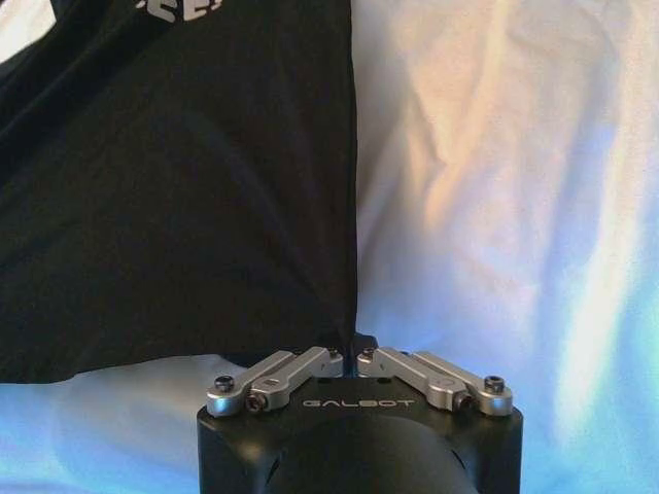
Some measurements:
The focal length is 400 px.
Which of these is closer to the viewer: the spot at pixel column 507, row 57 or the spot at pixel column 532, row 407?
The spot at pixel column 532, row 407.
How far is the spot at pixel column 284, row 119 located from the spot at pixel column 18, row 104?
250mm.
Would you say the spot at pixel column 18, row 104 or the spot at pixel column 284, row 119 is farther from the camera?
The spot at pixel column 18, row 104.
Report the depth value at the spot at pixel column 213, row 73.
322mm.
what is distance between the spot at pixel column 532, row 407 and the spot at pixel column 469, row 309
62mm.
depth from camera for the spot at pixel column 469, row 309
233mm.
